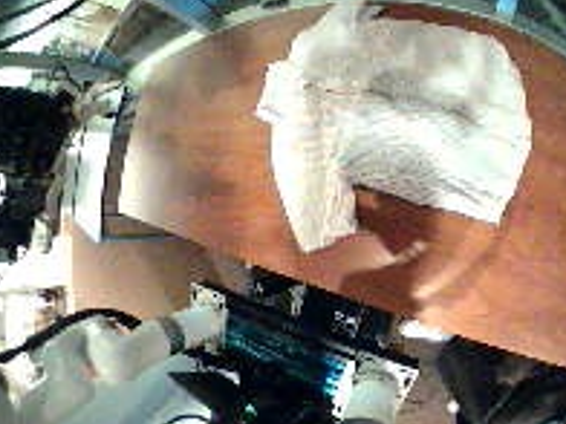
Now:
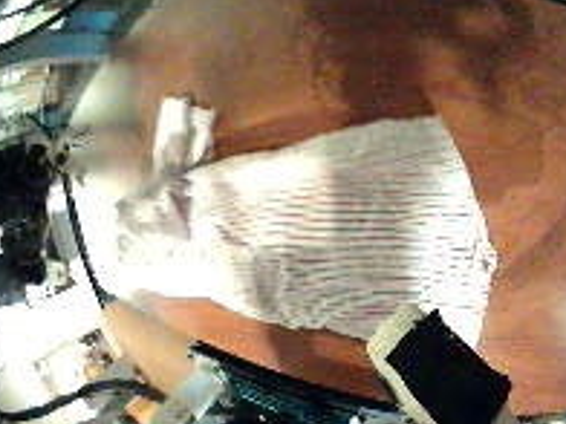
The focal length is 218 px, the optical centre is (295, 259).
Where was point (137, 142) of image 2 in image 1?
[251, 87]
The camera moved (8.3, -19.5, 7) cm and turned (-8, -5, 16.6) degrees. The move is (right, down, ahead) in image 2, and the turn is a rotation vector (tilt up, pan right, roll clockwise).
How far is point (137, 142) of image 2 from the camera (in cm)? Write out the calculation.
In image 1: (251, 87)
Lens distortion: too large to triangulate
Depth by eye ≈ 27.7 cm
